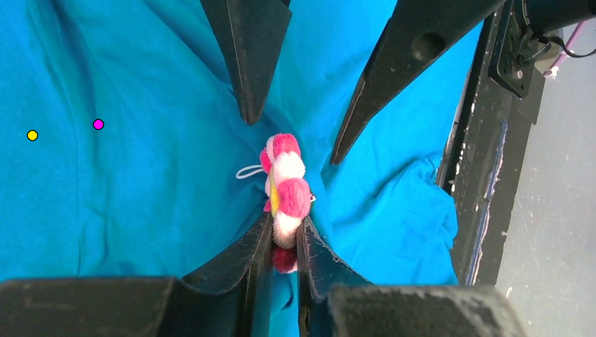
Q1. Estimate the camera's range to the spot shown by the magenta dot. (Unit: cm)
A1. 15.9 centimetres

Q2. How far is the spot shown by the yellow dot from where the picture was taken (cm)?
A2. 14.7 centimetres

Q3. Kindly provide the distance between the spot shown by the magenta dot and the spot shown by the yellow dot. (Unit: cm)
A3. 2.8 centimetres

